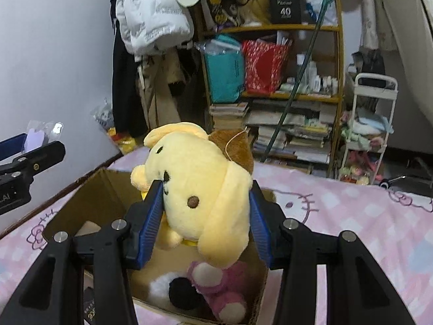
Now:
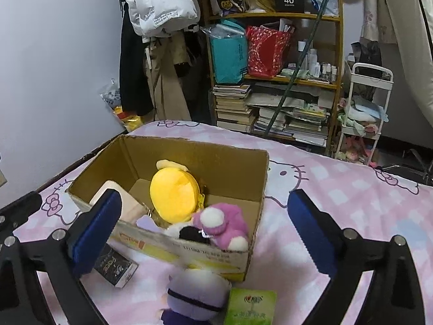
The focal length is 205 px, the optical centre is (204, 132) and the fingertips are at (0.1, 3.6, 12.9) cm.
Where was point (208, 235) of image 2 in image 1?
[202, 293]
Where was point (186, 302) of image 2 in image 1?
out of view
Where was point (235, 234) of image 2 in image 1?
[233, 298]
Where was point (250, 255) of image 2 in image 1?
out of view
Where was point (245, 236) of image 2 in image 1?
[245, 301]
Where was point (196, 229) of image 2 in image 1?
[189, 282]
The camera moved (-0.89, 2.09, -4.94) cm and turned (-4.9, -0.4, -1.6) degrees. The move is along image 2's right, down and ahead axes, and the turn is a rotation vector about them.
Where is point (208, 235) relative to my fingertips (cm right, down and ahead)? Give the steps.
Match in image 1: (202, 293)
Lens distortion: too large to triangulate
Depth by eye ~ 18.3 cm
Right of the camera ~ 0.4 cm
Down from the camera ~ 10.1 cm
From the fingertips = (right, down, depth) - fingertips = (0.4, 10.1, 18.3) - (0.1, 3.6, 12.9) = (0.3, 6.5, 5.4) cm
Between the fingers? no
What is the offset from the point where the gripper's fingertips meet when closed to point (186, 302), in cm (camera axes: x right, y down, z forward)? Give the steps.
Match in image 1: out of view, so can't triangulate
Depth by eye ~ 16.1 cm
Right of the camera ~ -1.9 cm
Down from the camera ~ 18.0 cm
From the fingertips = (right, down, depth) - fingertips = (-1.9, 18.0, 16.1) - (0.1, 3.6, 12.9) = (-2.0, 14.4, 3.2) cm
Between the fingers? no
